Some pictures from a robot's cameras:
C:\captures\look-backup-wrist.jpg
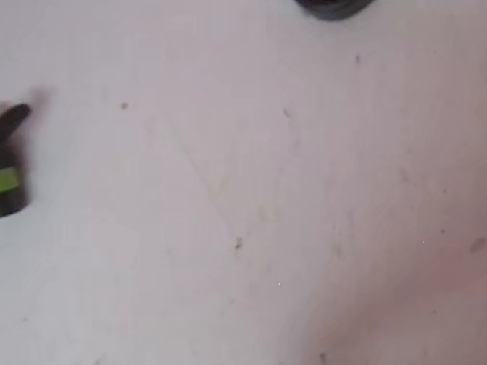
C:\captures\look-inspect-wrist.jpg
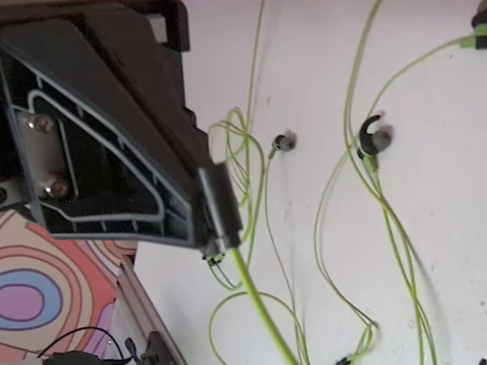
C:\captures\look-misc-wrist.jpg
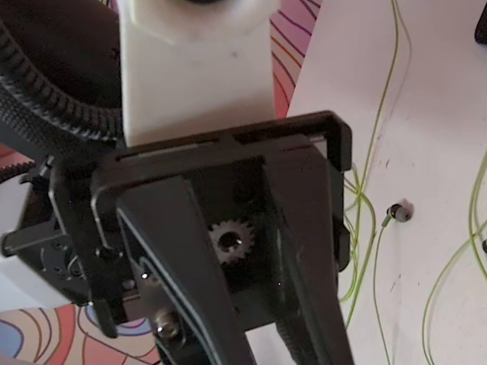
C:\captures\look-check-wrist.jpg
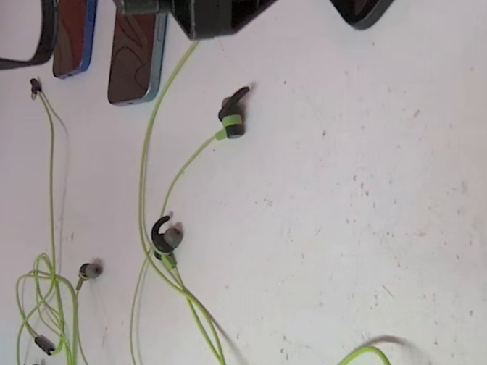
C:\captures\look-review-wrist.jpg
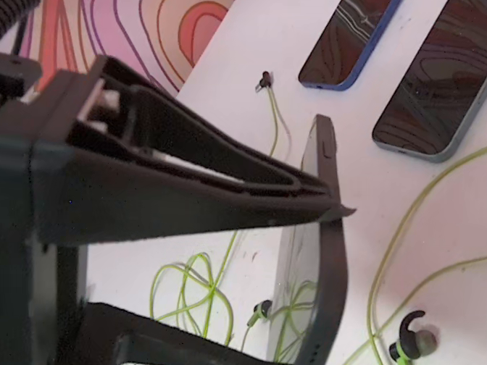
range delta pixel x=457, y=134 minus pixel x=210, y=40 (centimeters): -45.4
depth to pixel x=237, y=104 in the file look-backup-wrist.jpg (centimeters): 12.5
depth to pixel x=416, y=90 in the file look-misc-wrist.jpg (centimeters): 42.9
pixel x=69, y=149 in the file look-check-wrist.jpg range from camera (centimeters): 52.2
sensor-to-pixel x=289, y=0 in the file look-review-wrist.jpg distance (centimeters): 58.2
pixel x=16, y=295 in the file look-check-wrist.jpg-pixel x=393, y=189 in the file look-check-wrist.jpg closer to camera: pixel x=393, y=189 in the file look-check-wrist.jpg
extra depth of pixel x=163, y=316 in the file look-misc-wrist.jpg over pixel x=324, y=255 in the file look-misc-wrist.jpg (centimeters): 2.8
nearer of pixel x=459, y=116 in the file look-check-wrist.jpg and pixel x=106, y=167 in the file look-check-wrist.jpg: pixel x=459, y=116 in the file look-check-wrist.jpg
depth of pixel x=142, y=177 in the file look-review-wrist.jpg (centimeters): 11.7
